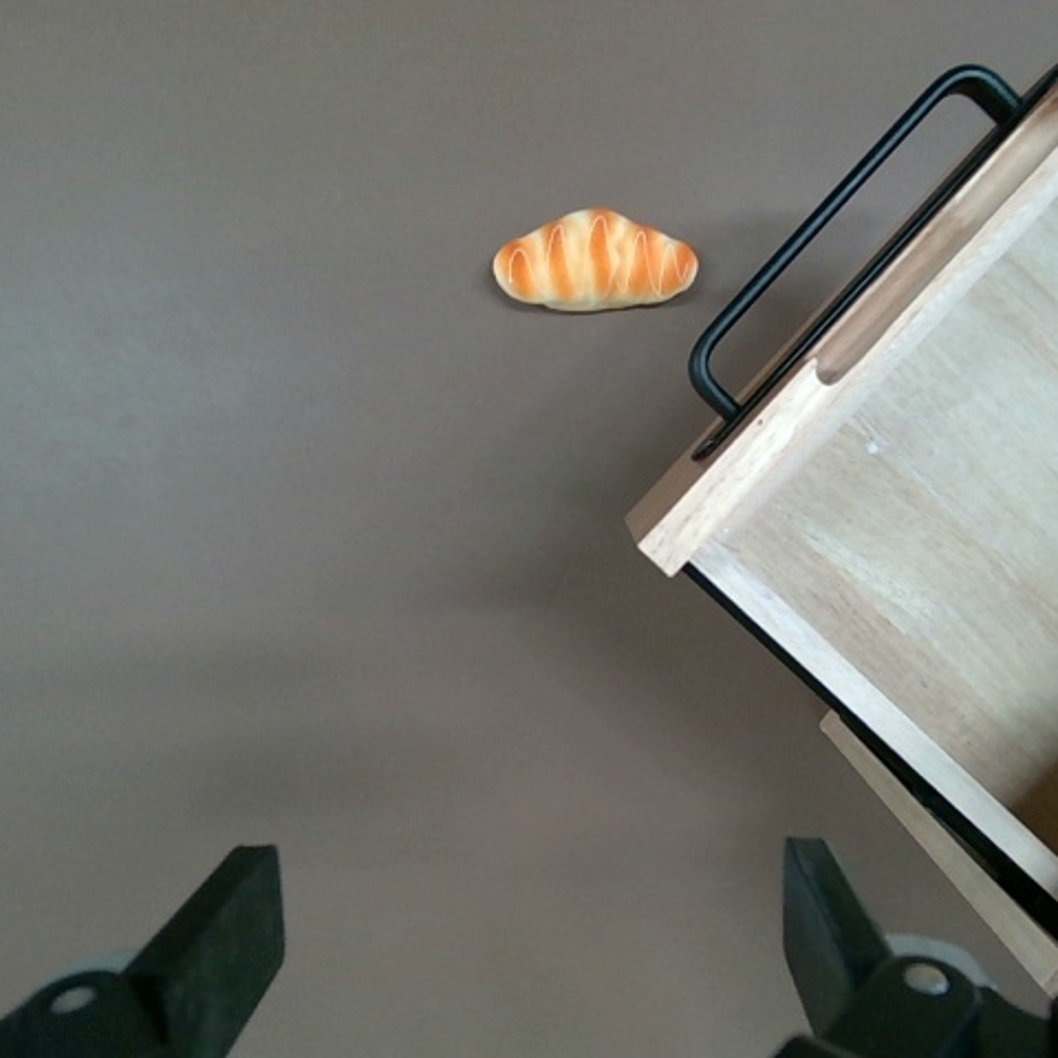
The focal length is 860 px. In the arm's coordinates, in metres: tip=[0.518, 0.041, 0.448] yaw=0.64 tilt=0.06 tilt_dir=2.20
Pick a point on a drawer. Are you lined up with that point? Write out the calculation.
Drawer: pixel (1023, 532)
Where the gripper would land: (569, 551)
Error right in the picture ≈ 0.218 m
Error up in the picture ≈ 0.030 m
Picture right, in the arm's axes = (cos(yaw), sin(yaw)) = (cos(0.64), sin(0.64)) = (0.802, 0.597)
Picture up, in the arm's axes = (-sin(yaw), cos(yaw)) = (-0.597, 0.802)
Move = error right · picture right + error up · picture up = 0.218 · (0.802, 0.597) + 0.030 · (-0.597, 0.802) = (0.157, 0.154) m
Goal = tip + move = (0.518, 0.041) + (0.157, 0.154) = (0.675, 0.195) m
Length of the move = √(0.157² + 0.154²) = 0.220 m
Lined up (within 0.02 m)? 0.220 ≥ 0.02, so no
